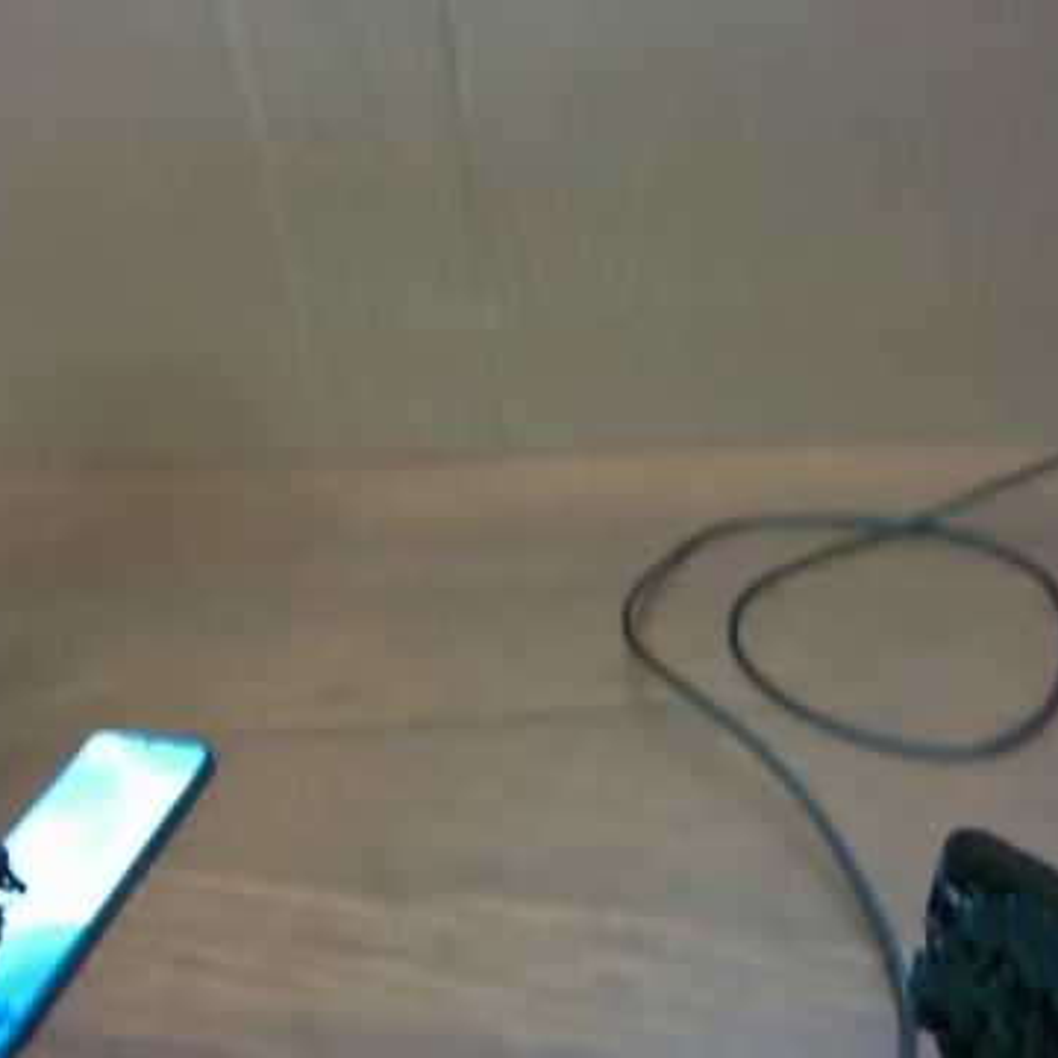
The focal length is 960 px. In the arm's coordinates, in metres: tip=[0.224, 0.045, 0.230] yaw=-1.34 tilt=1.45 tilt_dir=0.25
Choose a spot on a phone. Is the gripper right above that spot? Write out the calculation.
Phone: at (89, 833)
Where the gripper would land: below the image
Gap right in the image ≈ -0.214 m
Gap up in the image ≈ 0.232 m
Image right, in the arm's axes = (cos(yaw), sin(yaw)) = (cos(-1.34), sin(-1.34)) = (0.229, -0.973)
Image up, in the arm's axes = (-sin(yaw), cos(yaw)) = (0.973, 0.229)
Move = gap right · image right + gap up · image up = -0.214 · (0.229, -0.973) + 0.232 · (0.973, 0.229) = (0.177, 0.261) m
Target = tip + move = (0.224, 0.045) + (0.177, 0.261) = (0.401, 0.306) m
Distance to move = √(0.177² + 0.261²) = 0.315 m
Lined up (within 0.02 m)? 0.315 ≥ 0.02, so no
